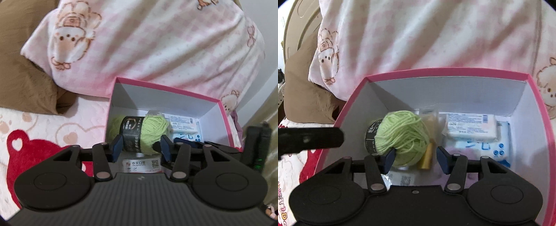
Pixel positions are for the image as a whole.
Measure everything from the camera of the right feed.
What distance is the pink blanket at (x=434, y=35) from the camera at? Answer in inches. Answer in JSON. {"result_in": 6.7}
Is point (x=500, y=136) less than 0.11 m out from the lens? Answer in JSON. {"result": false}
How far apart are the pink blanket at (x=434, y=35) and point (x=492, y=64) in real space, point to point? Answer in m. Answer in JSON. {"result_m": 0.102}
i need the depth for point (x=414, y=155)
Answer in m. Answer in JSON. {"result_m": 0.166}
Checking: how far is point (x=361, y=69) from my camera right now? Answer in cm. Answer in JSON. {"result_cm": 22.6}
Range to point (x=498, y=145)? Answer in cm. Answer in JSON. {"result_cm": 17.1}
